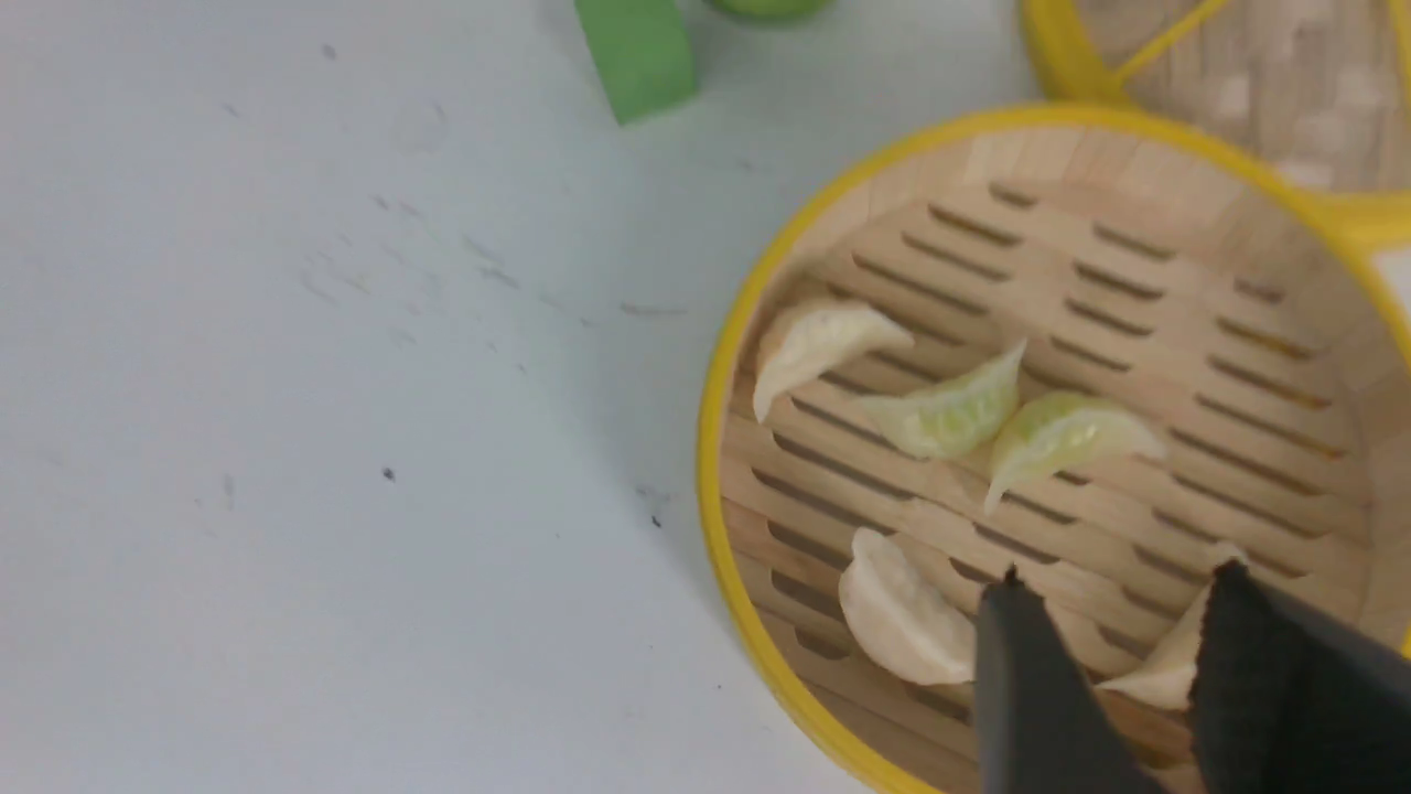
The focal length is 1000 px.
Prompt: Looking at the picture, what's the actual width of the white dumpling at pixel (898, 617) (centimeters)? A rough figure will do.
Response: 3 cm

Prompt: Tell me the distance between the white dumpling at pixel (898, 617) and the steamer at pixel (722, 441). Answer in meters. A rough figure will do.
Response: 0.08 m

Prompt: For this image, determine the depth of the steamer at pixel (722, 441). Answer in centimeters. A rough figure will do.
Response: 34 cm

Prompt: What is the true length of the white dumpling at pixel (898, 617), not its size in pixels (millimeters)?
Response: 49 mm

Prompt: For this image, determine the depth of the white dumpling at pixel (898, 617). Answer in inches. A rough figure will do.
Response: 12 in

